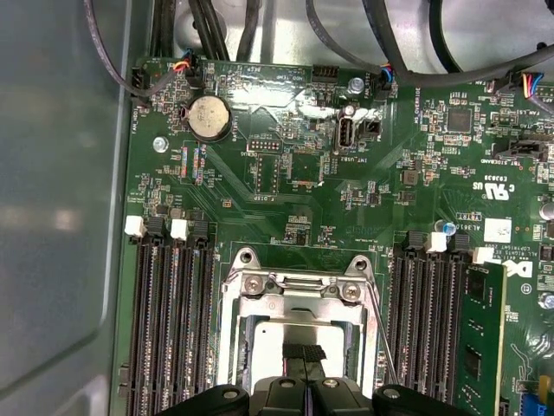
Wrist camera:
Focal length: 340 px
> Please verify whether the lens is less than 30 centimetres from the spot at (275, 230).
Yes.
> which of the spot at (395, 376) and the spot at (71, 39) does the camera see from farther away
spot at (395, 376)
> In this image, which is closer: the spot at (464, 215) or the spot at (277, 380)?
spot at (277, 380)
> Tell me the distance from the camera to the spot at (90, 249). I need it in centimetres. Just the number.
14.8
> Checking: how far is the spot at (509, 337) from my camera right now, in centimetres? Just the number.
16.7
> The spot at (464, 215) from the spot at (395, 376), distance, in centimetres? Just the number.
8.5
